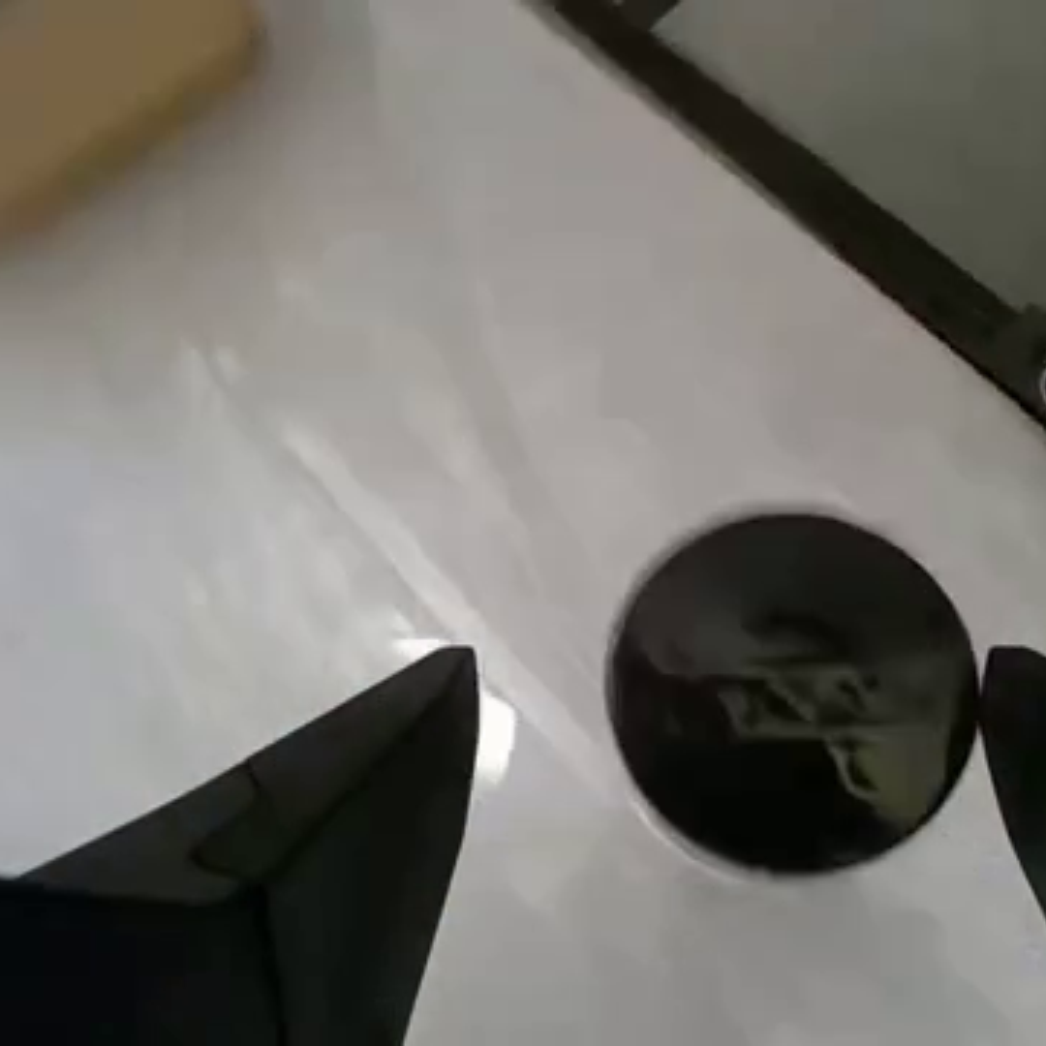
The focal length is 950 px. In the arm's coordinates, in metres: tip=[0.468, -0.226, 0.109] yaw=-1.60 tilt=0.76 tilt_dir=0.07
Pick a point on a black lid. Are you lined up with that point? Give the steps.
Black lid: at (794, 692)
Spot straight below the gripper: (741, 696)
Error right in the image: about 0.006 m
Error up in the image: about -0.001 m
Image right, in the arm's axes = (cos(yaw), sin(yaw)) = (cos(-1.60), sin(-1.60)) = (-0.029, -1.000)
Image up, in the arm's axes = (-sin(yaw), cos(yaw)) = (1.000, -0.029)
Move = error right * image right + error up * image up = 0.006 * (-0.029, -1.000) + (-0.001) * (1.000, -0.029) = (-0.001, -0.006) m
New position = tip + move = (0.468, -0.226) + (-0.001, -0.006) = (0.467, -0.232) m
Length of the move = sqrt((-0.001)^2 + (-0.006)^2) = 0.006 m
Lined up (within 0.02 m)? 0.006 < 0.02, so yes
